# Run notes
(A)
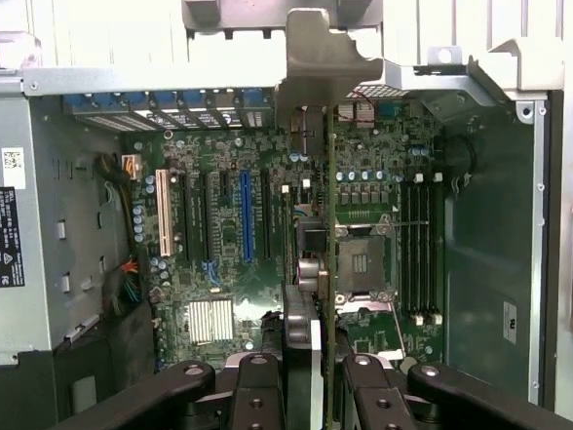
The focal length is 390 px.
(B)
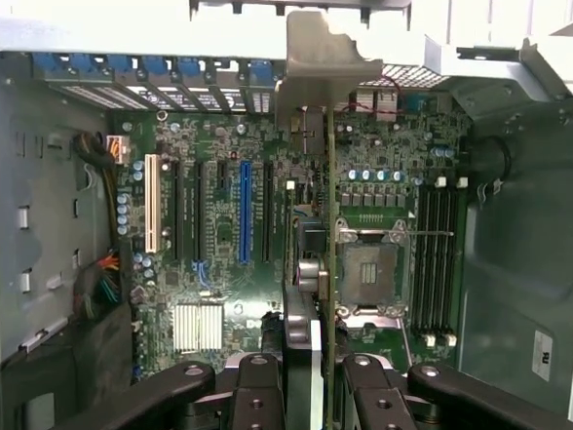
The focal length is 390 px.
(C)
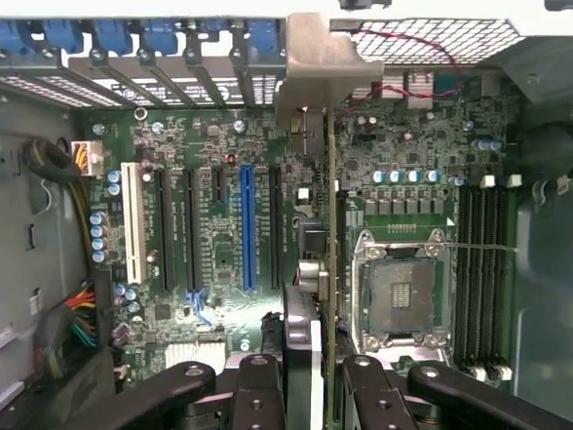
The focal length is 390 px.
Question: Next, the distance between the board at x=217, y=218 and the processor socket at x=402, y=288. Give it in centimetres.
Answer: 15.0

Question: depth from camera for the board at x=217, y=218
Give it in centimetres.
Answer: 28.3

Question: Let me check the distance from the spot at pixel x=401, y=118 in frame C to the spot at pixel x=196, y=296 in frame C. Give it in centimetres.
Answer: 20.0

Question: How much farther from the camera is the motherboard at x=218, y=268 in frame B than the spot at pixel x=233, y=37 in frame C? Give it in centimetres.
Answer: 19.0

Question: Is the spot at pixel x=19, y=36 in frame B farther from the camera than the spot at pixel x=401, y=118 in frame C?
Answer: No.

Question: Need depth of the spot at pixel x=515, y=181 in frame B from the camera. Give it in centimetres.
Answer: 28.9

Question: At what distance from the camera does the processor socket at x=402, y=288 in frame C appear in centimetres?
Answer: 29.5

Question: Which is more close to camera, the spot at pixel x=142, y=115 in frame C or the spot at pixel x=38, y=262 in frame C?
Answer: spot at pixel x=38, y=262 in frame C

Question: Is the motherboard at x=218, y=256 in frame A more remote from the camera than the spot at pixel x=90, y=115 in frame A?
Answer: Yes.

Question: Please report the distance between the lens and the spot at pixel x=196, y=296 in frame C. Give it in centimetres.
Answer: 28.3

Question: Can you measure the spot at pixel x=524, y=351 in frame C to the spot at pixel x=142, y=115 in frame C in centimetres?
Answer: 33.6

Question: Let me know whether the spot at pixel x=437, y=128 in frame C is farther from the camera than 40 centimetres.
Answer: No.

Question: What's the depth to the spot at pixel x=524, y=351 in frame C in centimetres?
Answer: 29.2

